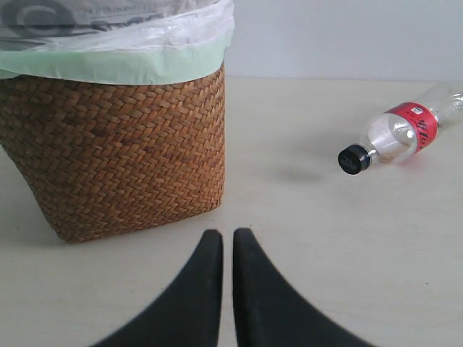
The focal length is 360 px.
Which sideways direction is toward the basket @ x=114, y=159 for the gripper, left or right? Left
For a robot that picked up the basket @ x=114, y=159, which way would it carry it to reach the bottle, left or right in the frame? Right
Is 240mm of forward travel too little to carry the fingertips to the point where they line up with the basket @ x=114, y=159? No
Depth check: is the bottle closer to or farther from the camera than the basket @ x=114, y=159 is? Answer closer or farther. Farther
